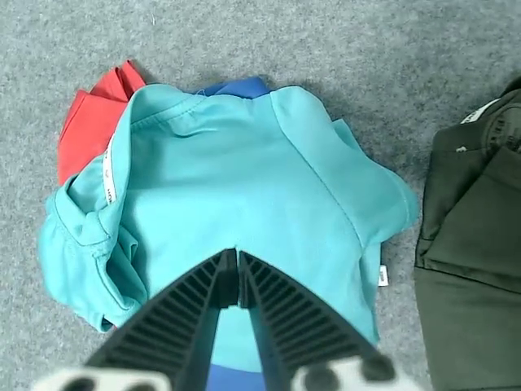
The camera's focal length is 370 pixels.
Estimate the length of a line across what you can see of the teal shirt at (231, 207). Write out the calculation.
Physical size ≈ 22.5 cm
Edges: (47, 199), (417, 217)
Size in the image = √((417 - 47)² + (217 - 199)²) = 370 px
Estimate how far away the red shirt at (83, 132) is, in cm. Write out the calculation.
Physical size ≈ 11.5 cm
Edges: (57, 176), (128, 60)
Size in the image = √((128 - 57)² + (176 - 60)²) = 136 px
Depth = focal length · physical size / size in the image = 370 · 11.5 / 136 = 31.3 cm
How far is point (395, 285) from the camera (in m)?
0.266
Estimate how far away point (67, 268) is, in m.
0.221
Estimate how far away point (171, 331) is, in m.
0.091
